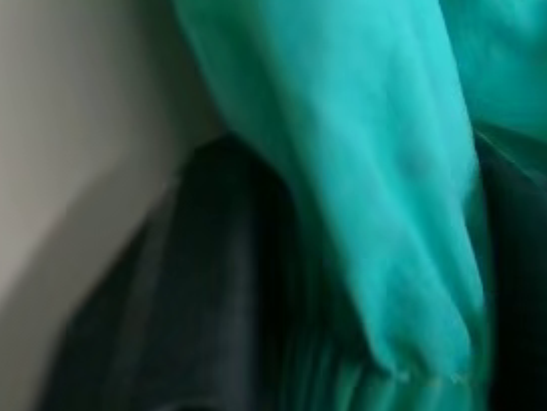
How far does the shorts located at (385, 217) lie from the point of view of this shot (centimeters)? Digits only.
6.8

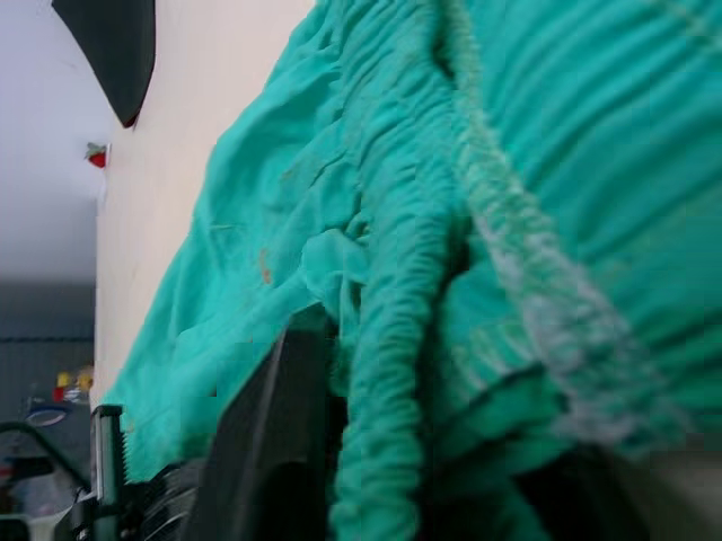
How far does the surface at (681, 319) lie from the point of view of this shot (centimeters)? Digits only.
5.5

